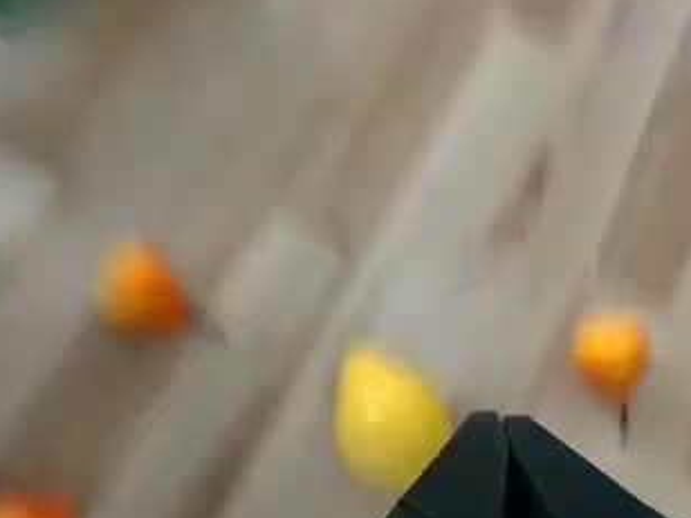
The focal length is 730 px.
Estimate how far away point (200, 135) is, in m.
0.318
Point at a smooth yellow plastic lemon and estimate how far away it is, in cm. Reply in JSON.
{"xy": [393, 420], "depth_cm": 26.5}
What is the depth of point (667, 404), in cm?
32.1
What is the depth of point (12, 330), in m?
0.286
